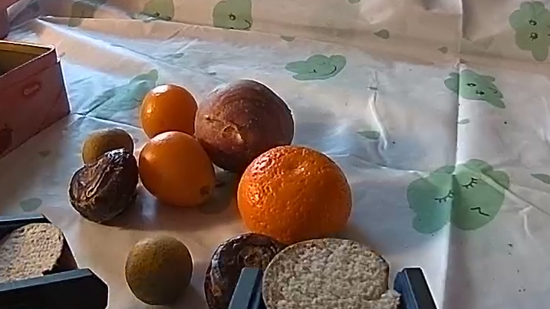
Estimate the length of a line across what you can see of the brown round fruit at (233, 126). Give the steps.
Physical size ≈ 4.4 cm
Endpoints: (202, 145), (281, 99)
Apparent size = √((281 - 202)² + (145 - 99)²) = 91 px
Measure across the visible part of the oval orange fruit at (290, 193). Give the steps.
Physical size ≈ 4.5 cm
Endpoints: (238, 204), (348, 182)
Apparent size = √((348 - 238)² + (204 - 182)²) = 112 px
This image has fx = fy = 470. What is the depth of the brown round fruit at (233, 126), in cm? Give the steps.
Distance from the camera = focal length × physical size / apparent size = 470 × 4.4 / 91 = 22.7 cm
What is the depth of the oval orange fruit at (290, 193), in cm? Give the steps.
Distance from the camera = focal length × physical size / apparent size = 470 × 4.5 / 112 = 18.9 cm
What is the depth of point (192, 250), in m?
0.192
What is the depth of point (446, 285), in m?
0.173
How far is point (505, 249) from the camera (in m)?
0.193
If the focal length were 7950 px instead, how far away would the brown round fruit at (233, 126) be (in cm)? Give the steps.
Distance from the camera = focal length × physical size / apparent size = 7950 × 4.4 / 91 = 384.4 cm
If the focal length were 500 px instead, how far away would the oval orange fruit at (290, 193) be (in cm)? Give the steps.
Distance from the camera = focal length × physical size / apparent size = 500 × 4.5 / 112 = 20.1 cm
